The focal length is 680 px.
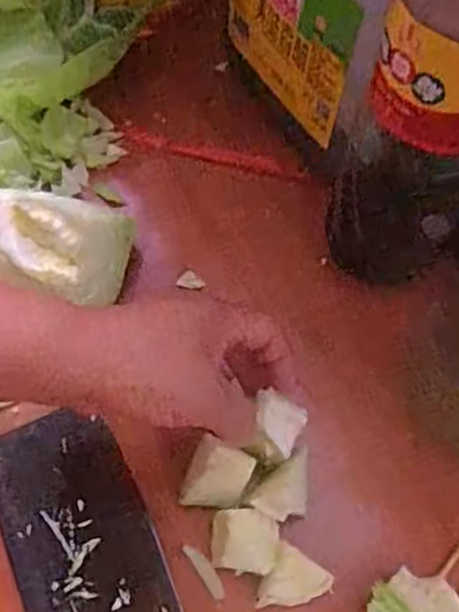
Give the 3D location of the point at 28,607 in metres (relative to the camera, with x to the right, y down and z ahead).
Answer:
(-0.116, 0.174, 0.373)

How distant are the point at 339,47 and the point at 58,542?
1.101 feet

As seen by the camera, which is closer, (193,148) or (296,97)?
(296,97)

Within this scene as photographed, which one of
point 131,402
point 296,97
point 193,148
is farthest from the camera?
point 193,148

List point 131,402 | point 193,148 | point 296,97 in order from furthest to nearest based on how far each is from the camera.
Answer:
point 193,148 > point 296,97 > point 131,402

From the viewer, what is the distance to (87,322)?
315 mm

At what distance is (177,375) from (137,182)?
0.229m

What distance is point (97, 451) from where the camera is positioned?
41.0 cm

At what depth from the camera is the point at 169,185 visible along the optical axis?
51.0 centimetres

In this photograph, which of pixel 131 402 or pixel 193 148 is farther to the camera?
pixel 193 148

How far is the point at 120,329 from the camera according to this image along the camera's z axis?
321 mm

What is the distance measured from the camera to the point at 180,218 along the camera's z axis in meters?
0.500

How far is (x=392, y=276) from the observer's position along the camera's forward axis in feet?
1.552

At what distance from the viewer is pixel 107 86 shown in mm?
539

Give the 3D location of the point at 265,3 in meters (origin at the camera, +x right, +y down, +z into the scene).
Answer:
(0.021, -0.192, 0.457)

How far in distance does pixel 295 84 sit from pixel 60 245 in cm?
18.8

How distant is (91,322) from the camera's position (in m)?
0.317

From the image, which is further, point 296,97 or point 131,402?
point 296,97

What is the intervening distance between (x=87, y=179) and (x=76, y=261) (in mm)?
104

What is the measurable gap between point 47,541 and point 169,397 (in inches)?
5.60

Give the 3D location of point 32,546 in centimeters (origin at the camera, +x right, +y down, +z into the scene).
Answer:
(-11.7, 14.3, 38.8)

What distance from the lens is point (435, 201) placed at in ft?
1.524
